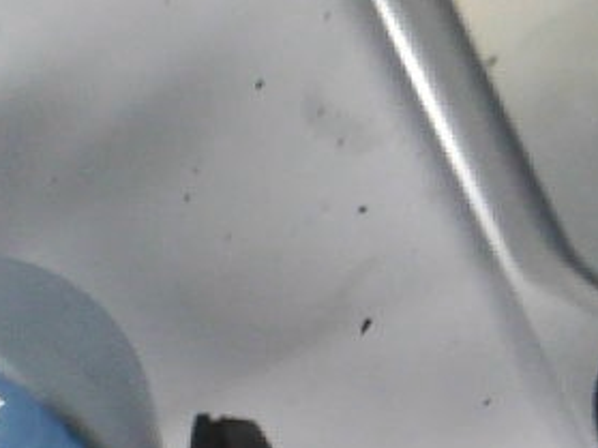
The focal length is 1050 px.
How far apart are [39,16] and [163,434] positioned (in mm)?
84

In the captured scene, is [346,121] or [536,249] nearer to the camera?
[536,249]

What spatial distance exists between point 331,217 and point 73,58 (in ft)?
0.18

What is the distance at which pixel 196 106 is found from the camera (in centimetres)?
19.4

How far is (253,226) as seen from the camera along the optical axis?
19.9cm

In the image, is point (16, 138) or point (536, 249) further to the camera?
point (16, 138)

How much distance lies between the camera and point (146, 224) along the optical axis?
197mm

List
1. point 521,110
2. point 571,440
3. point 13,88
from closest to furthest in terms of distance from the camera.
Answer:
point 521,110
point 13,88
point 571,440

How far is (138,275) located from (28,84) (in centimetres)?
4.1

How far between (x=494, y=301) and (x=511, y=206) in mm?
42

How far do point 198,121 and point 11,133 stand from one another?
35mm

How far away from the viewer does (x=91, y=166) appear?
7.64 inches

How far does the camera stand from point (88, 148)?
0.19 metres

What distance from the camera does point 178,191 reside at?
197 mm

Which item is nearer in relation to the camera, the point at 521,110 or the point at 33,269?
the point at 521,110

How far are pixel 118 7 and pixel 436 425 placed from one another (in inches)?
3.96

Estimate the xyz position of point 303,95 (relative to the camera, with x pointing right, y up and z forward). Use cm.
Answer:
(0.1, 2.4, 19.5)

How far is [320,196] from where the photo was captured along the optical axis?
199 mm

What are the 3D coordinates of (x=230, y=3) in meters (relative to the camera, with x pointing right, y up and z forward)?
(-0.012, 0.040, 0.191)

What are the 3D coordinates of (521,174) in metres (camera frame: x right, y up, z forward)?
(0.033, 0.007, 0.165)

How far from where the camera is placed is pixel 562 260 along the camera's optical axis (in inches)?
6.63

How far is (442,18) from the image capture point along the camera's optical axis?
15.9 cm

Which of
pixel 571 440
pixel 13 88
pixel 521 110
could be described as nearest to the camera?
pixel 521 110
